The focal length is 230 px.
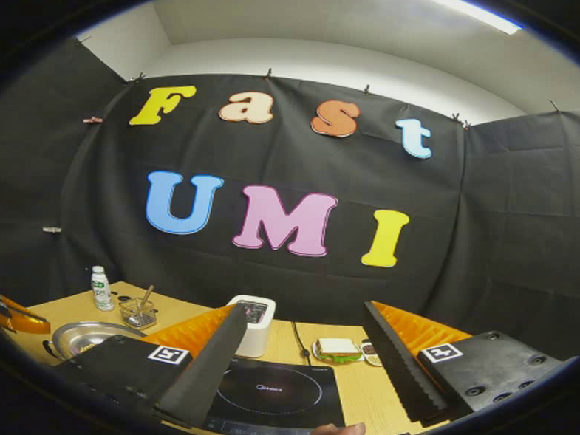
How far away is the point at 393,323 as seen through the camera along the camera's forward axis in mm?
99

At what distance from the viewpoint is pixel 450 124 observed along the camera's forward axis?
847 mm

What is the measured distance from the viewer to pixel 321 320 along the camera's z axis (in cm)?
85.8

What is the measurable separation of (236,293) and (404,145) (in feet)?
3.382

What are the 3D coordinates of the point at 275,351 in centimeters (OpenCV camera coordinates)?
(-5.3, 46.2, 56.5)

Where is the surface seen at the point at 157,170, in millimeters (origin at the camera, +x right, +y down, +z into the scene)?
(-588, -243, 827)

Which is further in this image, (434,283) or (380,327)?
(434,283)

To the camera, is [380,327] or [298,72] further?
[298,72]

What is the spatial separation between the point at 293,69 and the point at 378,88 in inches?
17.81

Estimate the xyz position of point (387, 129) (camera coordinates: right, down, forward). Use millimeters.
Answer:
(424, -453, 850)

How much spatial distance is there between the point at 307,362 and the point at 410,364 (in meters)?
0.601

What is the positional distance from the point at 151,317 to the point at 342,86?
1.345 meters

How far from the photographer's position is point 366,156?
85.3cm

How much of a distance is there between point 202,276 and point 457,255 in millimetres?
1166

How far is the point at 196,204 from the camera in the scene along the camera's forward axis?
34.32 inches

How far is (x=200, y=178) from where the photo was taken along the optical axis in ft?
2.853

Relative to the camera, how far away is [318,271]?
0.856m

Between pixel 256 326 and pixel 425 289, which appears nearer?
pixel 256 326

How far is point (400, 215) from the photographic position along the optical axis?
852mm

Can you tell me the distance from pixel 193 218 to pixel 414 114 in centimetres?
116.8

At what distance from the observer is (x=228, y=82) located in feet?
2.812

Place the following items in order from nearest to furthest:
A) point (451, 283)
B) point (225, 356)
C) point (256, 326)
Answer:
point (225, 356)
point (256, 326)
point (451, 283)

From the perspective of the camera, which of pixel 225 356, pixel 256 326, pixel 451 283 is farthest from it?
pixel 451 283
